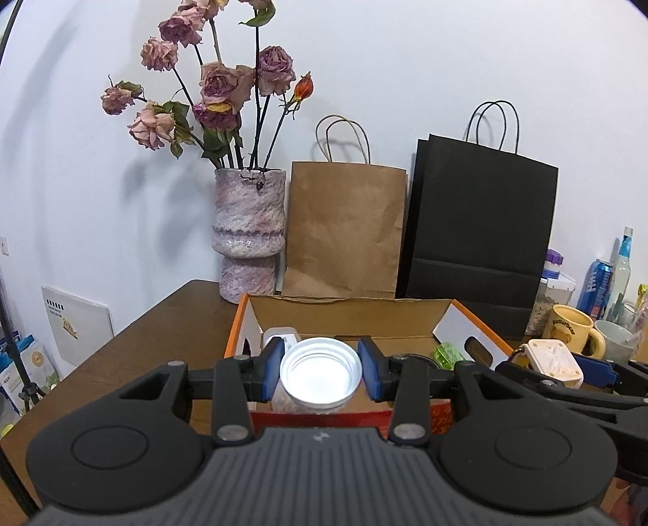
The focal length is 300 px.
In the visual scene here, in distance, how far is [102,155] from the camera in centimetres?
59.9

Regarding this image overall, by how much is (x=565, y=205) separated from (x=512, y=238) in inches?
9.79

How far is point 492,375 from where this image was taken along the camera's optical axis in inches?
3.31

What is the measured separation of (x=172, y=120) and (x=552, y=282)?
2.299ft

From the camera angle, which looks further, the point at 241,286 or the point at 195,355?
the point at 241,286

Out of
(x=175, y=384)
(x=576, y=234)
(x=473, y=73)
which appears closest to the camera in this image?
(x=175, y=384)

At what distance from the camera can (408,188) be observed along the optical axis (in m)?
0.539

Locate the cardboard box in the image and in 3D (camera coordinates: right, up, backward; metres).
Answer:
(344, 302), at (0.033, -0.047, -0.439)

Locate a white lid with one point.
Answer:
(319, 372)

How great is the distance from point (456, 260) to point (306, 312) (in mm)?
255

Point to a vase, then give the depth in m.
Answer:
(248, 234), 0.482 m

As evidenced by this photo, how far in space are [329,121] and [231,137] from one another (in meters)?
0.189

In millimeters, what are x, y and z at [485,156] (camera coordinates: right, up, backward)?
(262, 183, -411)

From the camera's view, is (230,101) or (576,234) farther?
(576,234)

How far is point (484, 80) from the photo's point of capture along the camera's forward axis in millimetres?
451

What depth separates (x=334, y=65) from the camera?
0.487 meters

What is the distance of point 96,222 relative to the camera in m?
0.659

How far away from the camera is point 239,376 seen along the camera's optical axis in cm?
8.8

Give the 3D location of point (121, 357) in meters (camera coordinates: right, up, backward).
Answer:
(-0.276, -0.120, -0.336)

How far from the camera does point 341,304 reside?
440 mm
